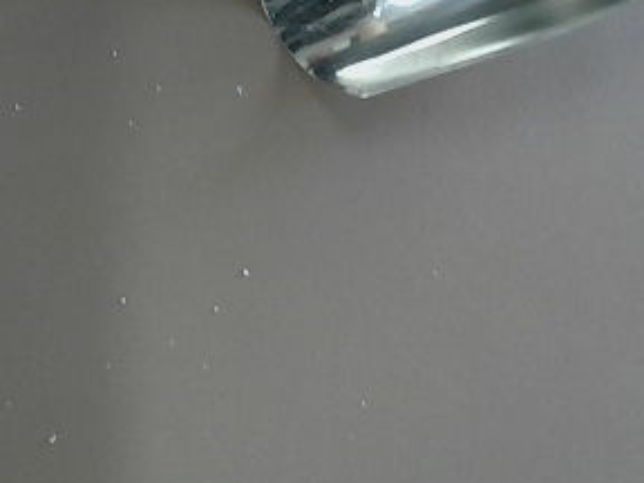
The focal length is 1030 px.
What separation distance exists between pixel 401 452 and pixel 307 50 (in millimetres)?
145

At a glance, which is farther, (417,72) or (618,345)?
(618,345)

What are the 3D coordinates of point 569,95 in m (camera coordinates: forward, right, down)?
(0.358, 0.086, -0.051)

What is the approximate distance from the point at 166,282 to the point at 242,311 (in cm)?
2.8

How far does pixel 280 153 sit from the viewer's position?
1.166ft

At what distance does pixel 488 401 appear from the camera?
1.216 feet

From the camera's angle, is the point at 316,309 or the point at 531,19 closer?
the point at 531,19

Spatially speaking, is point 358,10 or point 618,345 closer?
point 358,10

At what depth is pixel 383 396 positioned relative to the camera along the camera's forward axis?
0.368 metres

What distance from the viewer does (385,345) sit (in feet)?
1.201

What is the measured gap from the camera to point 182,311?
1.182ft

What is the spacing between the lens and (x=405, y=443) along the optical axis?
37.1cm

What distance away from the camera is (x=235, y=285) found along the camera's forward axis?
360 millimetres

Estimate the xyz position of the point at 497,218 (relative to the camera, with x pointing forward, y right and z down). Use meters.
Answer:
(0.363, 0.061, -0.008)

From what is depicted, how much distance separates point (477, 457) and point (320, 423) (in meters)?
0.057

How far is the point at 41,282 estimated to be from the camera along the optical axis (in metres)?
0.356

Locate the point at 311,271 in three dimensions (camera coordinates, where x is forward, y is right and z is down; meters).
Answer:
(0.361, -0.004, 0.010)

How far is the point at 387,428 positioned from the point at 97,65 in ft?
0.529

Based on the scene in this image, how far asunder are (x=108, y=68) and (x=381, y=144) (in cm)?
9.7

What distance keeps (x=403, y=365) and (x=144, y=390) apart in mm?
91

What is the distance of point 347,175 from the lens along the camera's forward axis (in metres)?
0.358
